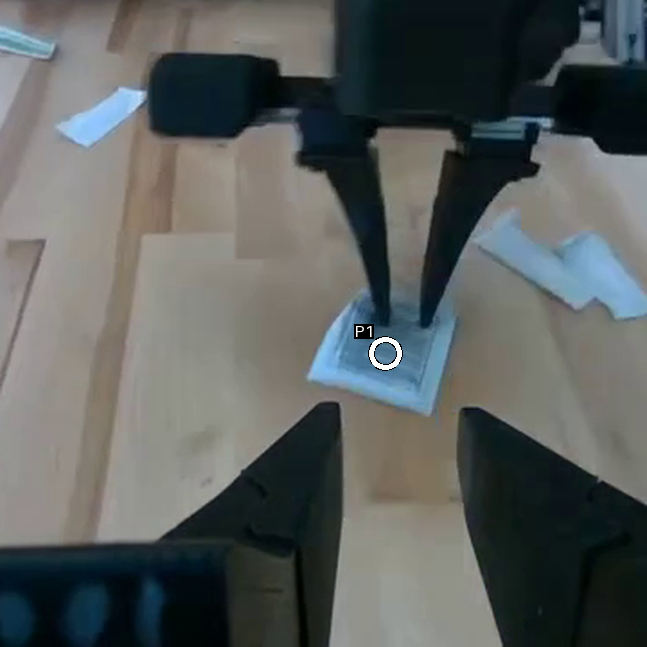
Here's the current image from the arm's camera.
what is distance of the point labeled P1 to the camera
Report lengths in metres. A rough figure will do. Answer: 0.24m.
